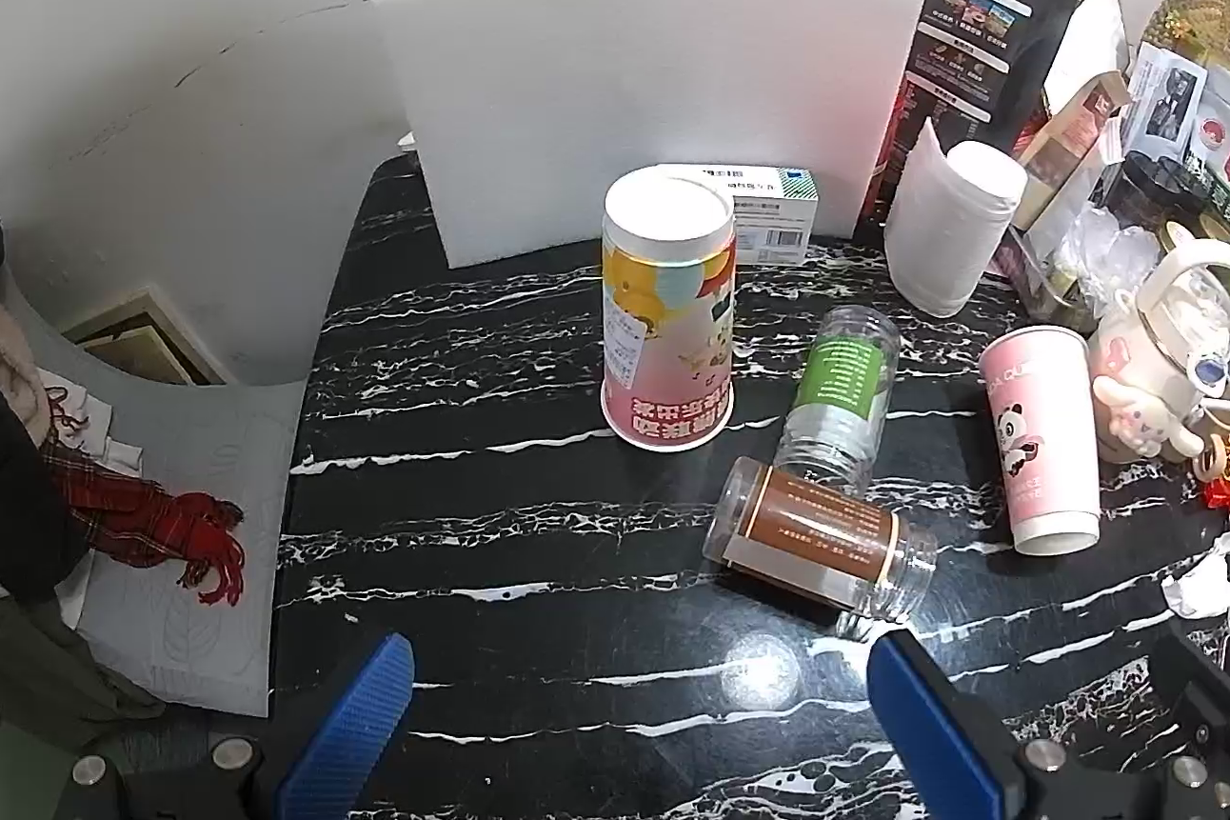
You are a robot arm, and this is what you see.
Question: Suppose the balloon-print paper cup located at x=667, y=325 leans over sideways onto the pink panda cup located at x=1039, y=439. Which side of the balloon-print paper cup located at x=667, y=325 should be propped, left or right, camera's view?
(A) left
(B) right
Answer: B

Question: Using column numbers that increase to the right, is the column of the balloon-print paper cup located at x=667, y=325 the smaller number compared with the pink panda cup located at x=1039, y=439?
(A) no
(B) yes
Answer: B

